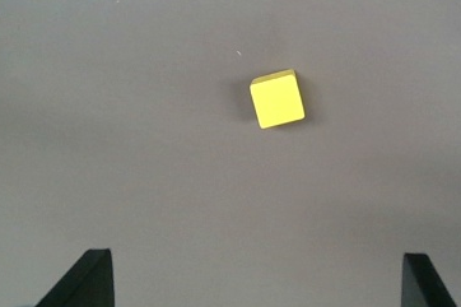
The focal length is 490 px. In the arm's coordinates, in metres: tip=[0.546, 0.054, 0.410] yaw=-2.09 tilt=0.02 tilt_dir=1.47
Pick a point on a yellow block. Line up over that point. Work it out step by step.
Yellow block: pixel (276, 101)
Going straight down, the gripper lands at: (288, 99)
Error right in the picture ≈ -0.012 m
Error up in the picture ≈ -0.002 m
Picture right, in the arm's axes = (cos(yaw), sin(yaw)) = (cos(-2.09), sin(-2.09)) = (-0.496, -0.868)
Picture up, in the arm's axes = (-sin(yaw), cos(yaw)) = (0.868, -0.496)
Move = error right × picture right + error up × picture up = -0.012 × (-0.496, -0.868) + (-0.002) × (0.868, -0.496) = (0.004, 0.011) m
New position = tip + move = (0.546, 0.054) + (0.004, 0.011) = (0.550, 0.065) m
Distance to move = √(0.004² + 0.011²) = 0.012 m
Lined up to begin with (within 0.02 m)? 0.012 < 0.02, so yes
